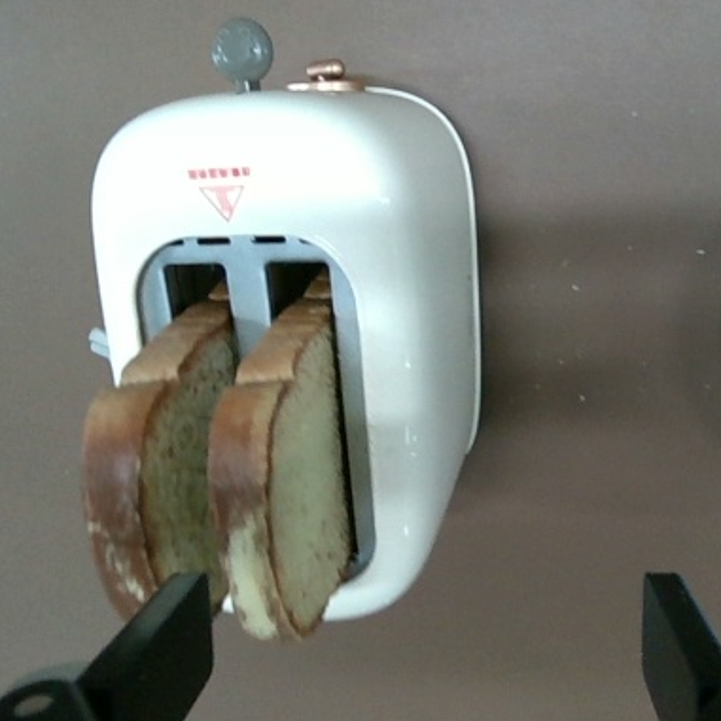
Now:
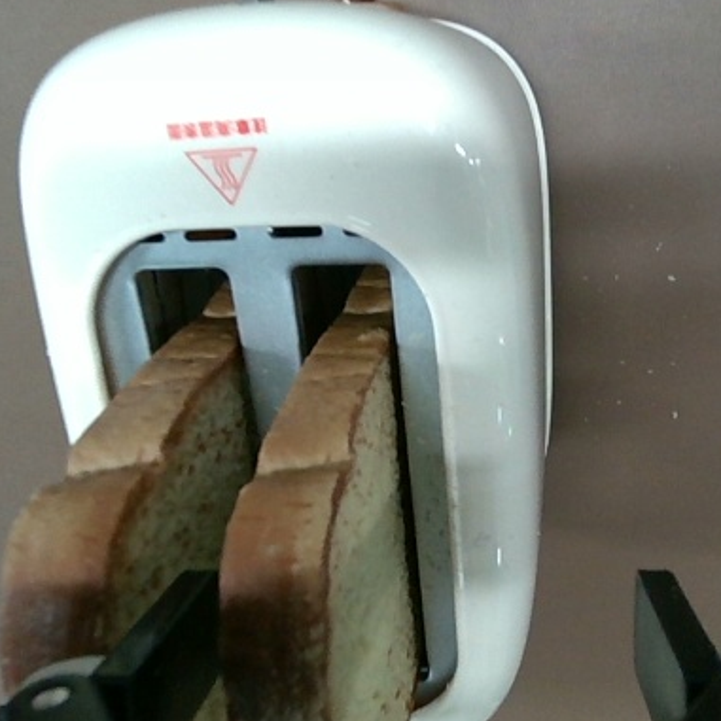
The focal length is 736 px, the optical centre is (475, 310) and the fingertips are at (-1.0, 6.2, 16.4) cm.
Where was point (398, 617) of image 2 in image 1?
[332, 505]
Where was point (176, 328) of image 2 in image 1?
[190, 304]
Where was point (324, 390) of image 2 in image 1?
[281, 339]
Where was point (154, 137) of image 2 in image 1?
[179, 177]
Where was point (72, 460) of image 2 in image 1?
[123, 376]
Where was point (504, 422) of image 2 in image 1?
[408, 372]
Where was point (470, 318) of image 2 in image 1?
[382, 299]
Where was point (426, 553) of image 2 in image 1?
[356, 468]
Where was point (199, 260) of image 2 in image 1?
[206, 257]
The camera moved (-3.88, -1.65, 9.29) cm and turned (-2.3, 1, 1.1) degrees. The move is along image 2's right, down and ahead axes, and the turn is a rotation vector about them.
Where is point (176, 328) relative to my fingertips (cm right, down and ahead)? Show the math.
Same point in image 1: (190, 304)
Lens distortion: small
With the camera's turn undone = (190, 304) rotated by (2.3, -1, -1.1) degrees = (174, 280)
Shift in y = 280 - 328 = -48 px
Pixels from centre = 280 - 310 = -30 px
Depth = (focal length * move down - pixels from centre * move ahead) / shift = (736 * (-1.65) - (-30) * 9.29) / (-48) = (-1214.4 - (-278.7)) / (-48) = -935.7 / (-48) = 19.5 cm
Right of the camera = (x - centre x) * depth / focal length = (176 - 475) * 19.5 / 736 = -7.9 cm
Down from the camera = (y - centre y) * depth / focal length = (328 - 310) * 19.5 / 736 = 0.5 cm
Offset = (right, down, depth) - fingertips = (-7.9, 0.5, 19.5) - (-1.0, 6.2, 16.4) = (-6.9, -5.7, 3.1) cm
Between the fingers? no
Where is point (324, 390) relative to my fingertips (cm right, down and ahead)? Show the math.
Same point in image 1: (281, 339)
Lens distortion: small
With the camera's turn undone = (281, 339) rotated by (2.3, -1, -1.1) degrees = (268, 313)
Shift in y = 313 - 390 = -77 px
Pixels from centre = 313 - 310 = 3 px
Depth = (focal length * move down - pixels from centre * move ahead) / shift = (736 * (-1.65) - 3 * 9.29) / (-77) = (-1214.4 - 27.87) / (-77) = -1242.27 / (-77) = 16.1 cm
Right of the camera = (x - centre x) * depth / focal length = (324 - 475) * 16.1 / 736 = -3.3 cm
Down from the camera = (y - centre y) * depth / focal length = (390 - 310) * 16.1 / 736 = 1.8 cm
Offset = (right, down, depth) - fingertips = (-3.3, 1.8, 16.1) - (-1.0, 6.2, 16.4) = (-2.3, -4.4, -0.3) cm
Between the fingers? no
